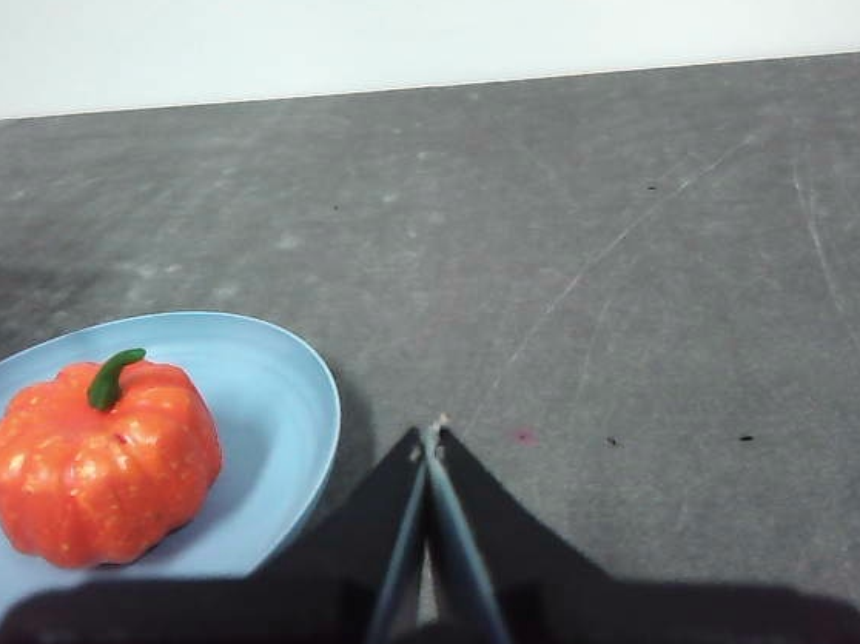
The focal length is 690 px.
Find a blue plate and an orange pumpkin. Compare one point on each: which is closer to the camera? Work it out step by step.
Blue plate: pixel (272, 389), depth: about 33.3 cm
Orange pumpkin: pixel (105, 461), depth: about 23.4 cm
Compare the depths: 23.4 < 33.3
Closer to the camera: orange pumpkin
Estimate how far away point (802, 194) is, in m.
0.451
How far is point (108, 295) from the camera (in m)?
0.438
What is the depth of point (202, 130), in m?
0.697
